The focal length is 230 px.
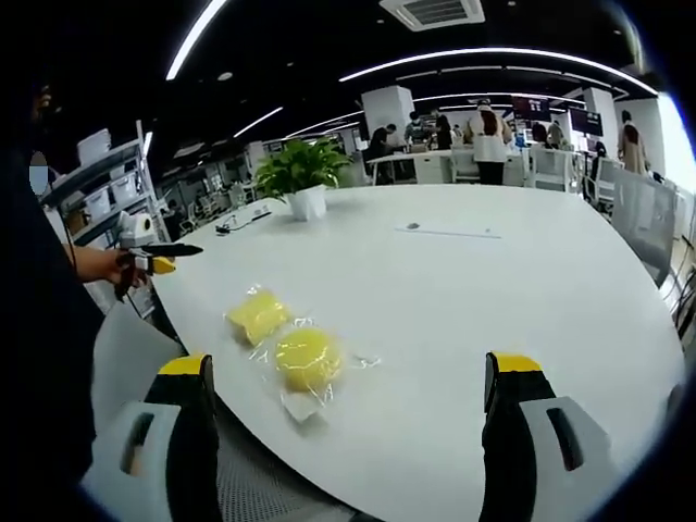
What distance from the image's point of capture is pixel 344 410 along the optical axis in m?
0.21

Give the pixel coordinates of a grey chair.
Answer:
(136, 337)

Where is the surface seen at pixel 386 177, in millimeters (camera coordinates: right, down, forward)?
(669, -1416, 3943)

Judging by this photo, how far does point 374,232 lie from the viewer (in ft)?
2.12

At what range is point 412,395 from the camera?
21.1 centimetres

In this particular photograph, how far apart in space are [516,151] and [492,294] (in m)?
3.26

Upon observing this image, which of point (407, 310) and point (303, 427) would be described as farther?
point (407, 310)

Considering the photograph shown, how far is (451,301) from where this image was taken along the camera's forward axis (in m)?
0.33

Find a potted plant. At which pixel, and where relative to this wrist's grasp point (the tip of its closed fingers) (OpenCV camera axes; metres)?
(300,174), offset (-0.189, -0.352, 0.657)

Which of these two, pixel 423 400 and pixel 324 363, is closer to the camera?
pixel 423 400

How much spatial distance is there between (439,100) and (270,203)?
6.56 metres

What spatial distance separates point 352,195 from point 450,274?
85.1cm

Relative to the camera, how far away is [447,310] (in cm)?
31.6

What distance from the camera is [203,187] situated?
16.686ft

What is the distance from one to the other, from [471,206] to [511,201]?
17.3 cm

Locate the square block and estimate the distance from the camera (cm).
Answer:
(258, 317), 33.6 cm

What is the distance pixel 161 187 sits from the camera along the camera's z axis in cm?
416.6

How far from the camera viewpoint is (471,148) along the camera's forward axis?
2.63 metres

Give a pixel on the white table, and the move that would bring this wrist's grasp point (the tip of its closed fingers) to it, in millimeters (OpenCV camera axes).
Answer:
[489, 283], offset (230, -9, 212)

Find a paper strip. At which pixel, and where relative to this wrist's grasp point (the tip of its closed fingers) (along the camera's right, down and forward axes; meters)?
[435, 230], offset (0.217, -0.125, 0.450)

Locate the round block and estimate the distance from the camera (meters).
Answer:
[306,358], 0.243 meters

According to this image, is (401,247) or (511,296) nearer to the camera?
(511,296)

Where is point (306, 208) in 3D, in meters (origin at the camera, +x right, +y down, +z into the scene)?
(-0.169, -0.187, 0.872)
